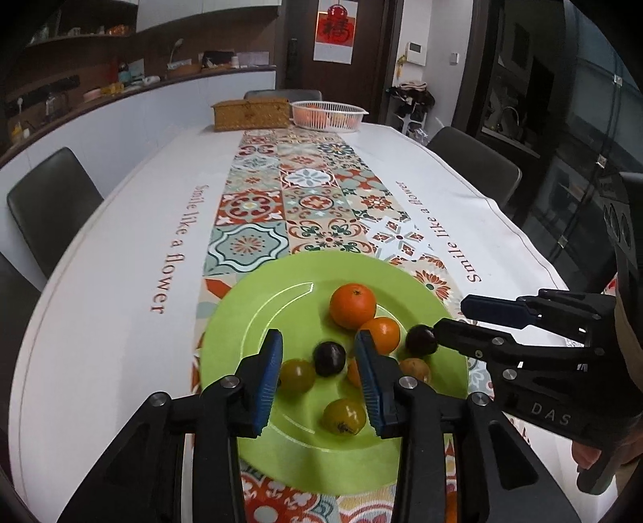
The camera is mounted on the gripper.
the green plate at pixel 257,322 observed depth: 8.0in
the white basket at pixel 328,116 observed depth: 26.9in
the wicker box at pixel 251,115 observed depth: 26.0in
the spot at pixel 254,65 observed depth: 50.3in
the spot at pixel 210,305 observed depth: 8.8in
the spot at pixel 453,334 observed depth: 5.1in
